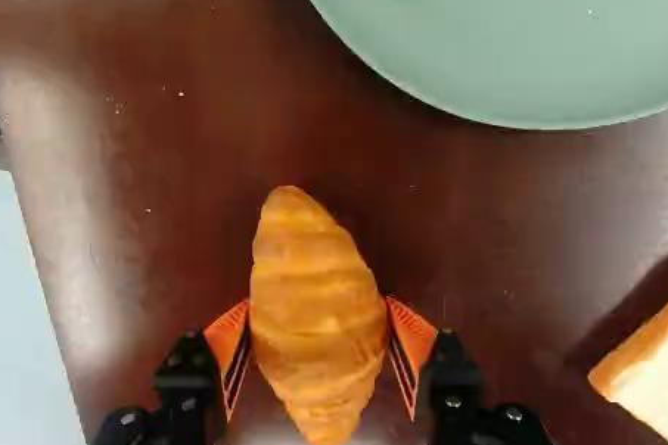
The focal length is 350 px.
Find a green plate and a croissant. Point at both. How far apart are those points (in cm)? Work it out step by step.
Green plate: at (521, 8), depth ≈ 14.1 cm
Croissant: at (314, 308), depth ≈ 14.8 cm
Gap in the image plane ≈ 15.0 cm
Depth gap = 14.8 - 14.1 = 0.7 cm
Total distance = √(gap in the image plane² + depth gap²) = √(15.0² + 0.7²) = 15.0 cm
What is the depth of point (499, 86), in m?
0.147
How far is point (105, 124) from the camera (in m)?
0.174
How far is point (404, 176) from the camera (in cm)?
17.1
